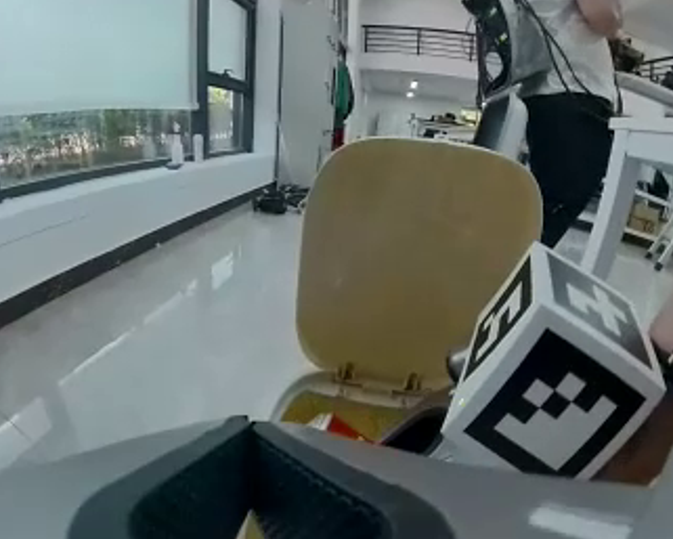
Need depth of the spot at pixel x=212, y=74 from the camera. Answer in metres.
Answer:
Around 2.203 metres
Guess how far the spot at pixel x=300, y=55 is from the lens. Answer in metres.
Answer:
Around 2.677 metres
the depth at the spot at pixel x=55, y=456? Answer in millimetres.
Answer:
Around 448 millimetres
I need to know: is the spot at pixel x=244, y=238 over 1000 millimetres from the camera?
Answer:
Yes
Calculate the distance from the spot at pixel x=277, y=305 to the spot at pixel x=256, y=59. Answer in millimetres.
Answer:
Around 2735 millimetres
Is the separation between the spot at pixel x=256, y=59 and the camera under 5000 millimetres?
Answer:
Yes
